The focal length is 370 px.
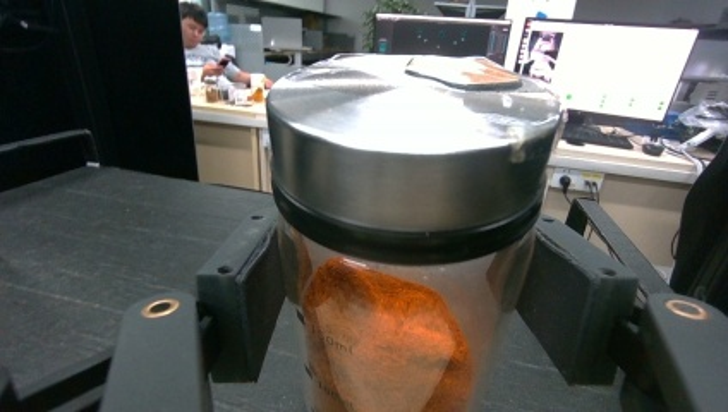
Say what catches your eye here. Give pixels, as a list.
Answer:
- steel lid (412, 146)

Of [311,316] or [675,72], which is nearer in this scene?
[311,316]

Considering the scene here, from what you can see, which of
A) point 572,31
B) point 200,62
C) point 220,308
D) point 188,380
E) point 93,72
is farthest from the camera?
point 200,62

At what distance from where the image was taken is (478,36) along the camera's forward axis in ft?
5.67

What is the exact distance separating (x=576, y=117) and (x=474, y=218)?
1.89 m

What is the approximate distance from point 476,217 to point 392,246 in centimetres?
1.4

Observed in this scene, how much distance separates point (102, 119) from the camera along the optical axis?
4.039 ft

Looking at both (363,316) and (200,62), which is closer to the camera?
(363,316)

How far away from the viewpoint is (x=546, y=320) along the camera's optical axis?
82 mm

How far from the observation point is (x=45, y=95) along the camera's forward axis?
1162mm

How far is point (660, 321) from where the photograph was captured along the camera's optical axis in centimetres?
6.0

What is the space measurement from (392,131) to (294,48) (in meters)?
3.95

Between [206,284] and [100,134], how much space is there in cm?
146.4

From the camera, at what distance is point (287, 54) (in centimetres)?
368.2

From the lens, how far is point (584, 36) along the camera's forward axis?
155.6 centimetres

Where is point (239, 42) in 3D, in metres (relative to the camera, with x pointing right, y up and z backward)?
(-1.128, 1.497, -3.375)

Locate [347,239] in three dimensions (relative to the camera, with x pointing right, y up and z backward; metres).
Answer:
(-0.003, -0.005, -0.063)

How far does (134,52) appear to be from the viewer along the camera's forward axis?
1.20m
